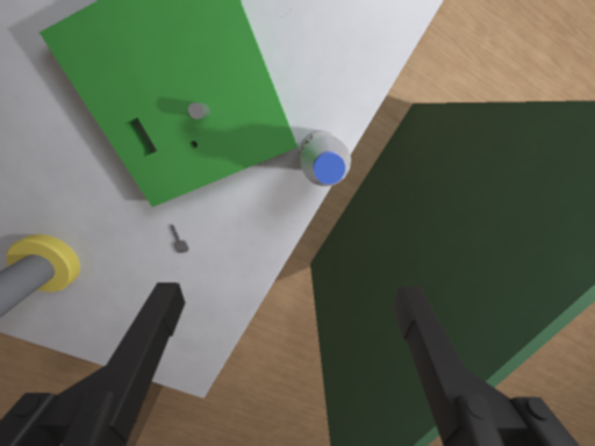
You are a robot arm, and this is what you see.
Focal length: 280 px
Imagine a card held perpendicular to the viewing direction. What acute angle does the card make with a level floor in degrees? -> 23
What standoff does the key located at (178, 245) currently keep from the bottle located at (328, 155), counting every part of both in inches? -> 8.1
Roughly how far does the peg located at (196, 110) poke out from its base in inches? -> 1.0
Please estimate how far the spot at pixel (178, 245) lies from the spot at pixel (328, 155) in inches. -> 10.8
